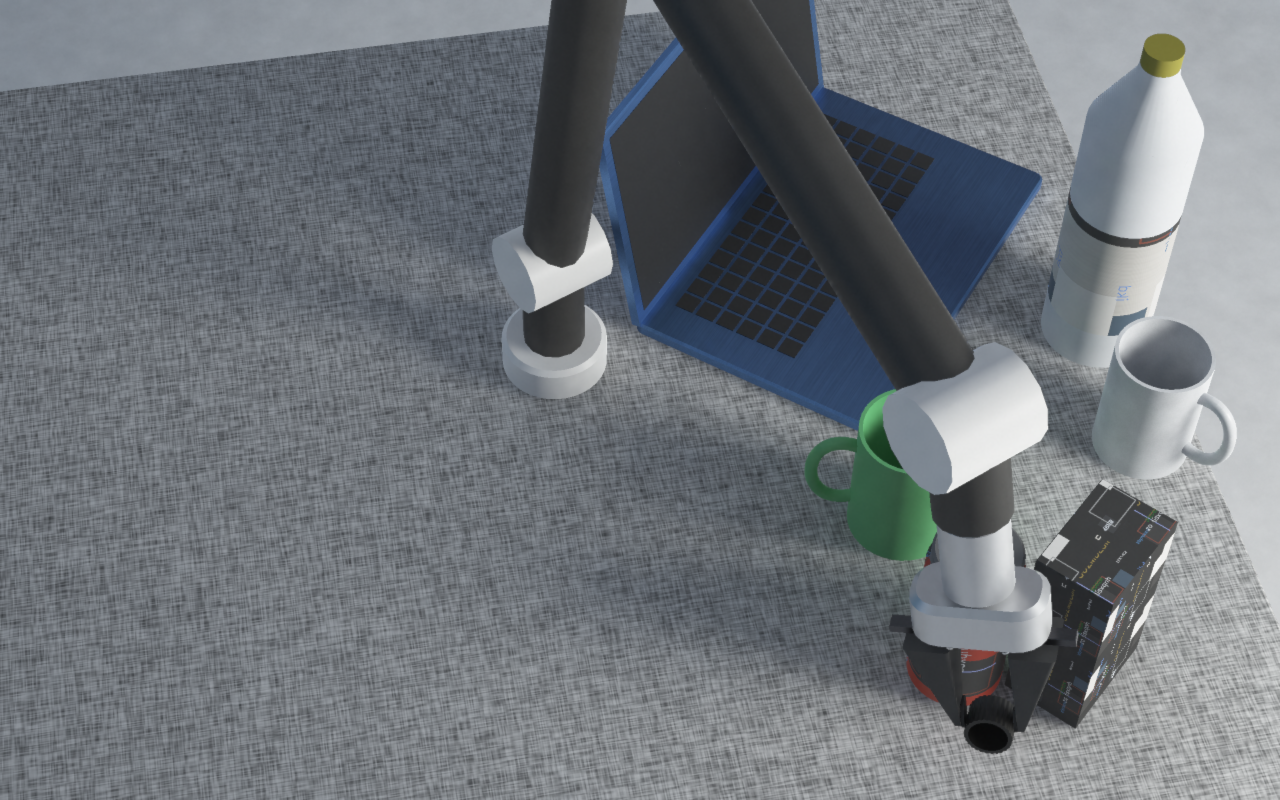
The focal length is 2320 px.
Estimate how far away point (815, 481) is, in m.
1.76
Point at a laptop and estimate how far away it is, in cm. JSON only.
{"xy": [744, 251], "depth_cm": 195.5}
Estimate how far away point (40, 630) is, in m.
1.73
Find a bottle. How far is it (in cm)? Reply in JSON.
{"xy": [1123, 206], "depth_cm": 175.2}
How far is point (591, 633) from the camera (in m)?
1.73
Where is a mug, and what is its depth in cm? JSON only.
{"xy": [1153, 416], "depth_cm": 176.5}
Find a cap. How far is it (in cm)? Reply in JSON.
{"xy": [990, 724], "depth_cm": 150.2}
